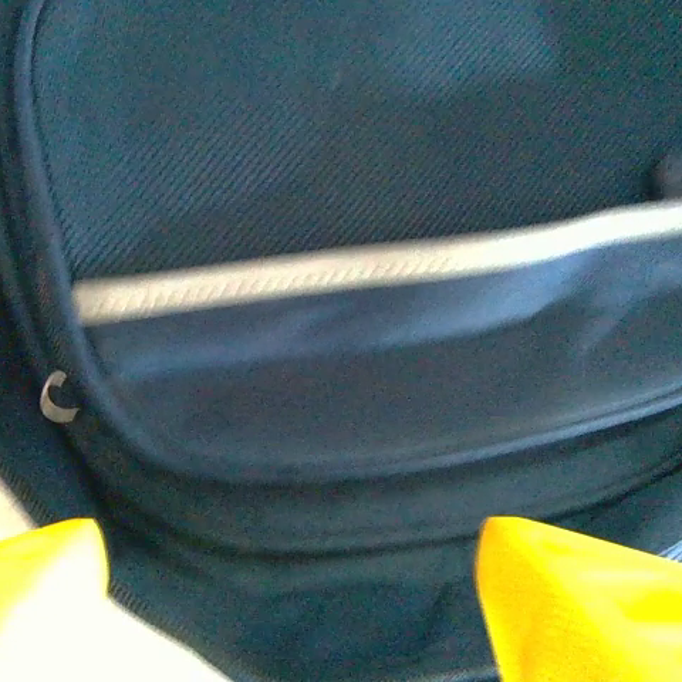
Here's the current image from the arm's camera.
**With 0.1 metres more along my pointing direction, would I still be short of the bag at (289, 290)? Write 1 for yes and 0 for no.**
0

